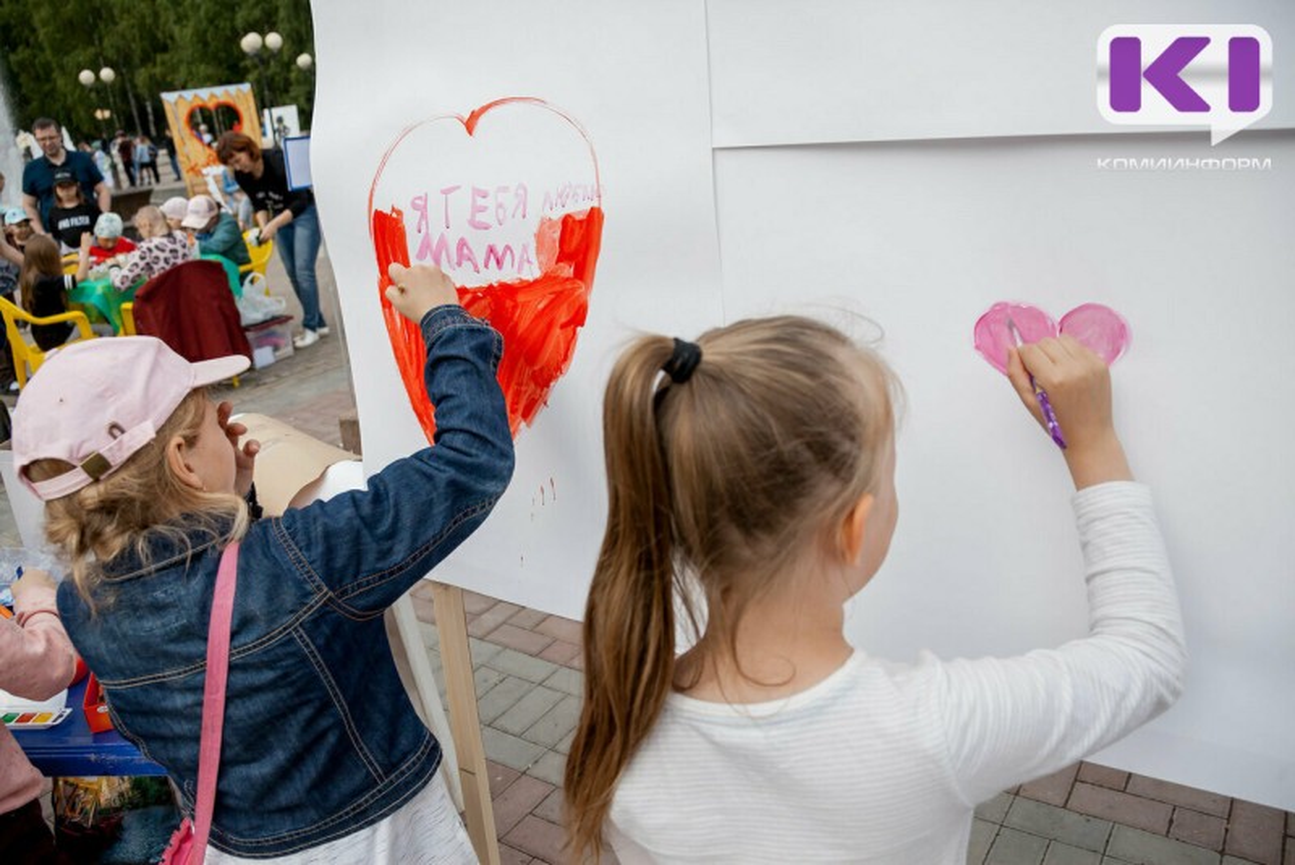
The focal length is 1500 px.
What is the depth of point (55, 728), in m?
2.095
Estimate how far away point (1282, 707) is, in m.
1.388
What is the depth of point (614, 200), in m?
1.592
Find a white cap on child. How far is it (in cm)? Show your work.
Location: (102, 405)
Endpoints: (13, 454), (242, 355)
Apparent size = sqrt((242 - 13)^2 + (454 - 355)^2) = 249 px
True size: about 26.0 cm
Distance from the camera = focal length * true size / apparent size = 1500 * 26.0 / 249 = 156.6 cm
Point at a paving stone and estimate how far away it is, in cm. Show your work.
Location: (1057, 825)
Endpoints: (1007, 810), (1109, 836)
Apparent size = sqrt((1109 - 1007)^2 + (836 - 810)^2) = 105 px
True size: about 17.6 cm
Distance from the camera = focal length * true size / apparent size = 1500 * 17.6 / 105 = 251.4 cm
